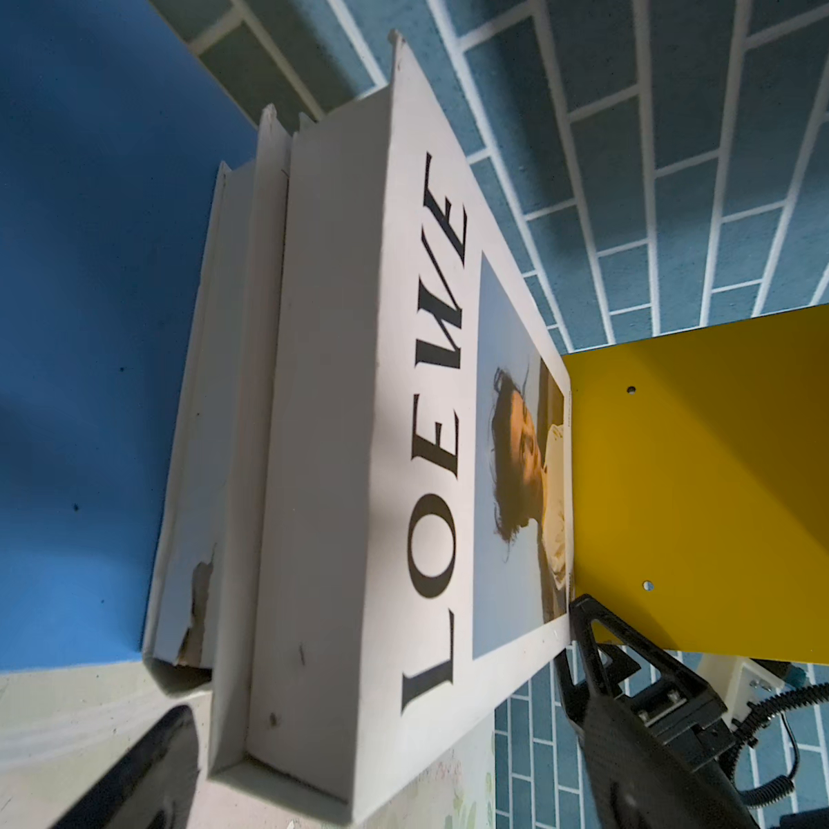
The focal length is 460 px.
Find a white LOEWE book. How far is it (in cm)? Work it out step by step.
Location: (419, 522)
Endpoints: (398, 790), (451, 130)
Size in the image = √((451 - 398)² + (790 - 130)²) = 662 px
Real size ≈ 18.3 cm
Depth = focal length · real size / size in the image = 460 · 18.3 / 662 = 12.7 cm
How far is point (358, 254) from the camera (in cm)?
12.1
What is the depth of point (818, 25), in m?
0.219
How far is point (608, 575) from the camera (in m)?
0.315
